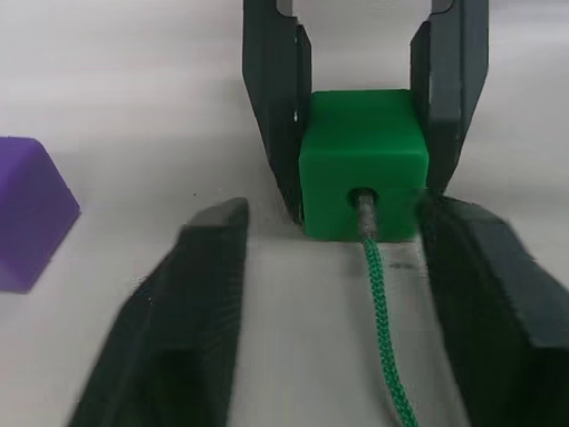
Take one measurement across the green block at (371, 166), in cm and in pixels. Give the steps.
Real size ≈ 2.8 cm
Endpoints: (299, 166), (426, 166)
Apparent size = 426 - 299 = 127 px
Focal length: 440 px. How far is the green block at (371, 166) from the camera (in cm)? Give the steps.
Distance from the camera = focal length * real size / apparent size = 440 * 2.8 / 127 = 9.7 cm
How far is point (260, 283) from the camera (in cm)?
10.9
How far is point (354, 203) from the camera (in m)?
0.105
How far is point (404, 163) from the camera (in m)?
0.097
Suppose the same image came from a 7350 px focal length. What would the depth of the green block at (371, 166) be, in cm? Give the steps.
Distance from the camera = focal length * real size / apparent size = 7350 * 2.8 / 127 = 162.0 cm
